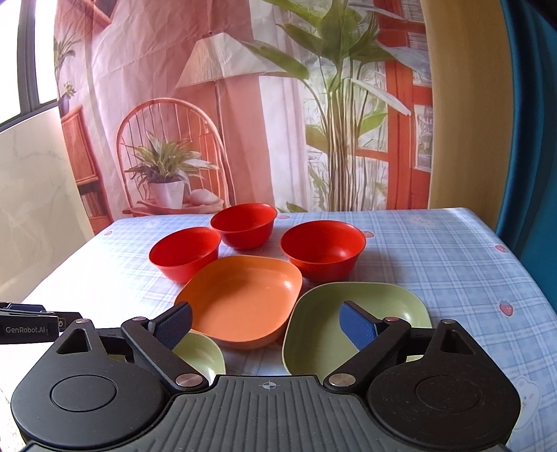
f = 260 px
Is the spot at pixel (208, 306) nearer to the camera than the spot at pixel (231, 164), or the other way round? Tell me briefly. That's the spot at pixel (208, 306).
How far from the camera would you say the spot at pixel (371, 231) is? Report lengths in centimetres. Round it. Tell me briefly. 45 centimetres or so.
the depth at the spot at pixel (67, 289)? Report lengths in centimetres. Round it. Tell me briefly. 38 centimetres or so.
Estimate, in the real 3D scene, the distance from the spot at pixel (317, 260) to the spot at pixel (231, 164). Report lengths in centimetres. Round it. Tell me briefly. Best guess: 39 centimetres.
